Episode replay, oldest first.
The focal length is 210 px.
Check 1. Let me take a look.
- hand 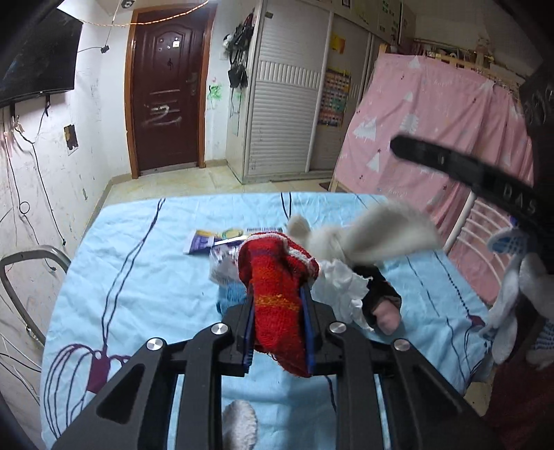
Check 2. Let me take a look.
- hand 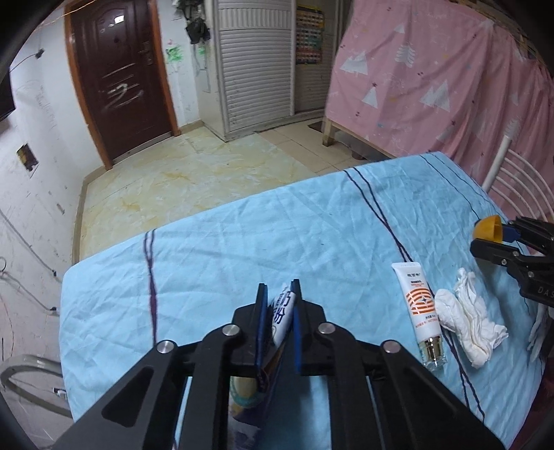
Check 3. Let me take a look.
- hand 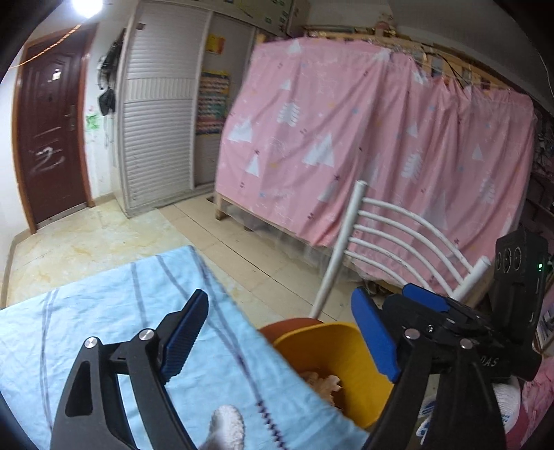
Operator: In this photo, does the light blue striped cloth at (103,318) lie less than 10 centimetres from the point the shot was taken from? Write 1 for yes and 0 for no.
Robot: 0
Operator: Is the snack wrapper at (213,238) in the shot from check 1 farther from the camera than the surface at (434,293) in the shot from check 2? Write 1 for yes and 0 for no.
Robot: 1
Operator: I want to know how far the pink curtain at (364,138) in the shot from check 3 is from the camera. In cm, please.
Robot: 100.1 centimetres
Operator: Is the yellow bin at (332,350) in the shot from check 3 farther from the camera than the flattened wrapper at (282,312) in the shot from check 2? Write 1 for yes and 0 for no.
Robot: 1
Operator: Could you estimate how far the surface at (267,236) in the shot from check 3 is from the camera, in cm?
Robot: 158.7 centimetres
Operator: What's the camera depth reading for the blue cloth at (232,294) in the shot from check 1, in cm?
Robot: 16.9 centimetres
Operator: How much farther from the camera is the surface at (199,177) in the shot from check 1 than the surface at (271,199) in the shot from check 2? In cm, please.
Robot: 194.5 centimetres
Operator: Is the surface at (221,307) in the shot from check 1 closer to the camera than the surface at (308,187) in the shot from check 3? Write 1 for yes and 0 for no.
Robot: 1
